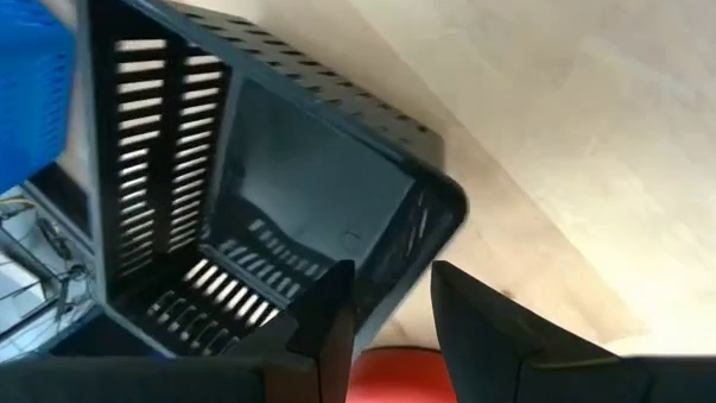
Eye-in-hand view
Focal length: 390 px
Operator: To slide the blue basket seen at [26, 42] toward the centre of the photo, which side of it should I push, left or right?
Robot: left
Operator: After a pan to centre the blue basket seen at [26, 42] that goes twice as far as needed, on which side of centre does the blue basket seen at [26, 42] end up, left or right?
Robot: right
